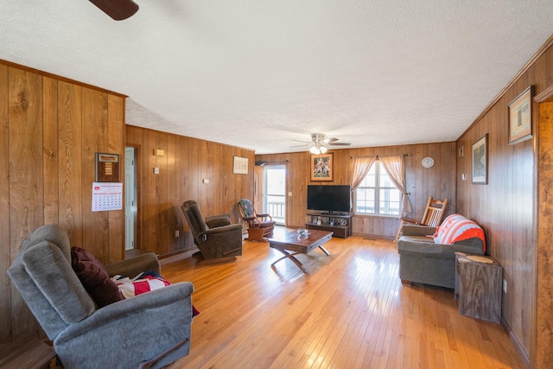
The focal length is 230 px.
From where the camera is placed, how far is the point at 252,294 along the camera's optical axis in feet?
9.47

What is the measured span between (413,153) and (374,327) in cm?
437

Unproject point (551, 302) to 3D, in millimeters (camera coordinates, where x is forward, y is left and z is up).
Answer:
(1568, -1859, -794)

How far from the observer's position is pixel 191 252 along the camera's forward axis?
461 cm

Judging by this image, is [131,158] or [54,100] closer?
[54,100]

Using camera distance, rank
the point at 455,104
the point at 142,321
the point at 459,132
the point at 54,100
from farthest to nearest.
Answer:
1. the point at 459,132
2. the point at 455,104
3. the point at 54,100
4. the point at 142,321

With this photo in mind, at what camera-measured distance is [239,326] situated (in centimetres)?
224

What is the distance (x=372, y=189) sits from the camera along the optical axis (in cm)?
590

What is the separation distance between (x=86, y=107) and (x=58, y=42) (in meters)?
0.78

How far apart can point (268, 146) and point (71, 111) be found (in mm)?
4077

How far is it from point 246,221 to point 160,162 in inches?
95.4

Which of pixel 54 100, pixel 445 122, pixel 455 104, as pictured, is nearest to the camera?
pixel 54 100

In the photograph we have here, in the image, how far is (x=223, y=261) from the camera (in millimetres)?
3994

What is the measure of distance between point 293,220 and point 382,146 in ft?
10.2

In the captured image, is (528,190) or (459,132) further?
(459,132)

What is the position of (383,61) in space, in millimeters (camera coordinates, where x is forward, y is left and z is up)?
(1741, -800, 920)

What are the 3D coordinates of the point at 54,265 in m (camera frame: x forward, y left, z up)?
(1.22, 1.16, -0.43)

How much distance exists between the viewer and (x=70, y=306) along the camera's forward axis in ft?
4.17

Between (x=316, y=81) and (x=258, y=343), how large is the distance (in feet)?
7.77

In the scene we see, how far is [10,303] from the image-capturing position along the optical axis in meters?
1.80

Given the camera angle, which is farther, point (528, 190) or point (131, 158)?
point (131, 158)

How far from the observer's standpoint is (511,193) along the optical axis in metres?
2.06

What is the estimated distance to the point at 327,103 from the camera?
2672mm
